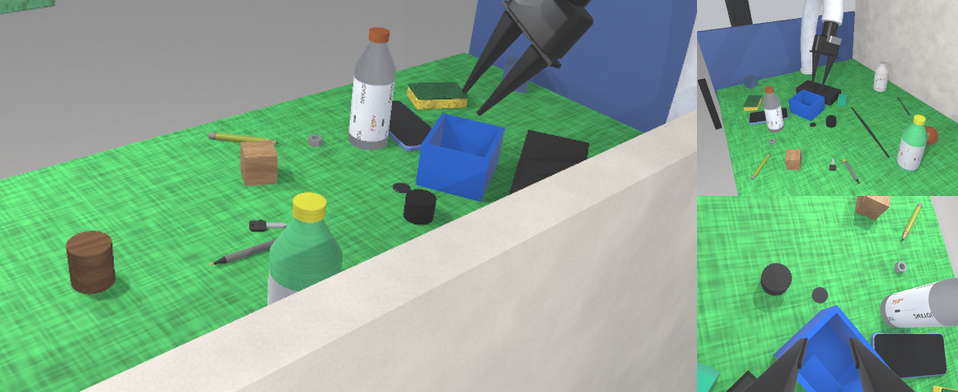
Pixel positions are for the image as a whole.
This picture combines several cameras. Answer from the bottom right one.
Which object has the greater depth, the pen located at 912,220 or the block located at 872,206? pen
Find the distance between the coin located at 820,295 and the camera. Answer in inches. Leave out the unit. 12.6
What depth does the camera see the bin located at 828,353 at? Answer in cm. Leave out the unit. 30.8
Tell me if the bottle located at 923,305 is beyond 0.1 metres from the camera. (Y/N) Y
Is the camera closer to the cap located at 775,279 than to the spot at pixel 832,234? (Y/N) Y
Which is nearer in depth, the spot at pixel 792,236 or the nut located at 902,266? spot at pixel 792,236
